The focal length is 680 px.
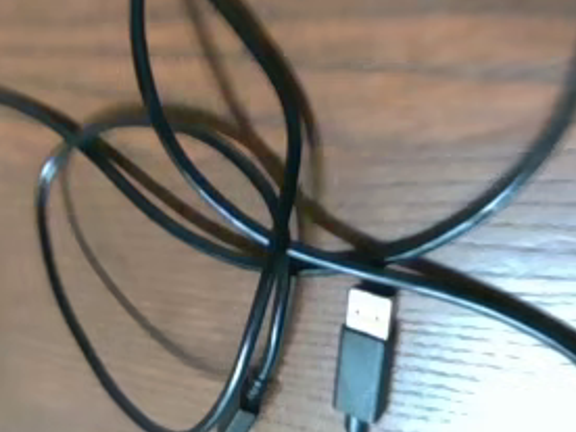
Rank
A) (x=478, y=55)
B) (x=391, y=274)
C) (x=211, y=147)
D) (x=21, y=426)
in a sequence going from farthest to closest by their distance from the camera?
1. (x=21, y=426)
2. (x=211, y=147)
3. (x=391, y=274)
4. (x=478, y=55)

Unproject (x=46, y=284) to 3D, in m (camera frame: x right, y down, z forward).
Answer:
(-0.099, 0.028, 0.277)

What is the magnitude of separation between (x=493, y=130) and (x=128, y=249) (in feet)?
0.45

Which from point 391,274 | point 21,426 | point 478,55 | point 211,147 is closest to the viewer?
point 478,55

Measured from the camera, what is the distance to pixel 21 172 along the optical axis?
26.9 centimetres

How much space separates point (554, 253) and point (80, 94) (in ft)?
0.55

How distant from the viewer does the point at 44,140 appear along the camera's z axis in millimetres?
257

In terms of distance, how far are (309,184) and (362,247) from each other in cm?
2.3

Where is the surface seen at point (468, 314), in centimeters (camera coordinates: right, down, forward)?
(4.7, 2.6, 17.7)

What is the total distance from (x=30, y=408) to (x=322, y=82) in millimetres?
214

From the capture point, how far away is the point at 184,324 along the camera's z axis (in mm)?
236

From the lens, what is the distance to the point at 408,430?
195mm

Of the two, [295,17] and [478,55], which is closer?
[478,55]

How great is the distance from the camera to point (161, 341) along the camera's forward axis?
0.803 feet

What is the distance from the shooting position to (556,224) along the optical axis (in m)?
0.16

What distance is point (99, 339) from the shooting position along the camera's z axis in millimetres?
265

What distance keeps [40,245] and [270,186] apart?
0.392ft

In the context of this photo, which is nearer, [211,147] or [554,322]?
[554,322]

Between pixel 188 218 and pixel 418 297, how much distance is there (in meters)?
0.08

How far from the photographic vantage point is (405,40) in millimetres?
170

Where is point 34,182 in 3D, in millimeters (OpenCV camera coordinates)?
(-100, -13, 266)

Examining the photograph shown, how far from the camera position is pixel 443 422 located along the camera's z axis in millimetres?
187

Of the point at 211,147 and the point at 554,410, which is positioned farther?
the point at 211,147
